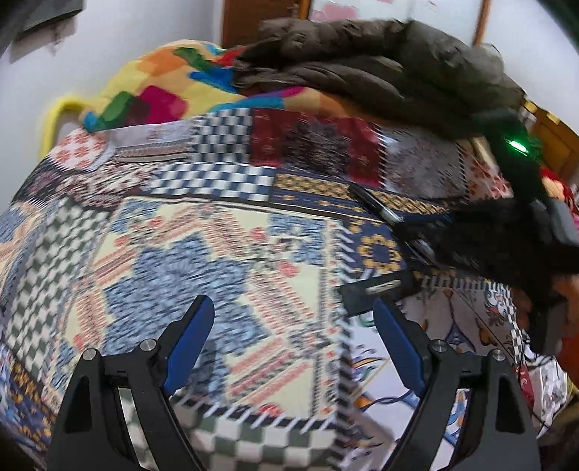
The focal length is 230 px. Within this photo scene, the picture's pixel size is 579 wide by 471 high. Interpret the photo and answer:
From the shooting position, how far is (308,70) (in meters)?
0.302

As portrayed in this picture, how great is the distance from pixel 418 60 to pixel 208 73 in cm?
46.3

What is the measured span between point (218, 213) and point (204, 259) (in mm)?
51

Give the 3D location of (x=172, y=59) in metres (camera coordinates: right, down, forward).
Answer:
(-0.305, -0.453, 0.403)

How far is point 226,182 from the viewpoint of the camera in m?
0.238

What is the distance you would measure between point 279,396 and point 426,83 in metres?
0.393

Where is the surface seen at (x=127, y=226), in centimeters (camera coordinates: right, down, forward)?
(-16.5, -1.0, 19.3)

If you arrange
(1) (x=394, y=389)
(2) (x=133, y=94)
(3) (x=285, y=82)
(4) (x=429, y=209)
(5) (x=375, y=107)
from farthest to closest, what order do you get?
(2) (x=133, y=94) > (3) (x=285, y=82) > (5) (x=375, y=107) > (4) (x=429, y=209) > (1) (x=394, y=389)

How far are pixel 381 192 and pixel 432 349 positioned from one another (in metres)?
0.218

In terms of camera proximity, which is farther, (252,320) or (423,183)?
(423,183)

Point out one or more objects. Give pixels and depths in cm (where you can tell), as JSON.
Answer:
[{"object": "bright multicoloured blanket", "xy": [162, 89], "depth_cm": 37.1}, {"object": "orange sleeve", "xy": [578, 333]}, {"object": "brown padded jacket", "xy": [368, 81], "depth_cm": 26.7}, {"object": "yellow rail", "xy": [54, 117]}, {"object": "patchwork bedspread", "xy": [218, 258], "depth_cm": 18.0}]

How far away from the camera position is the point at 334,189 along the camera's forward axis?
0.246 meters

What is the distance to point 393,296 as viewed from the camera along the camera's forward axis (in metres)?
0.168

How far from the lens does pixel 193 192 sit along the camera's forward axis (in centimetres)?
22.7

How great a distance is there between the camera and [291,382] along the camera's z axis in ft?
0.413

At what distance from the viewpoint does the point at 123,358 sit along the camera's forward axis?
5.7cm

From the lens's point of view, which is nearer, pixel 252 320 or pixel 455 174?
pixel 252 320

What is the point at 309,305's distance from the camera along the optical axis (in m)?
0.162
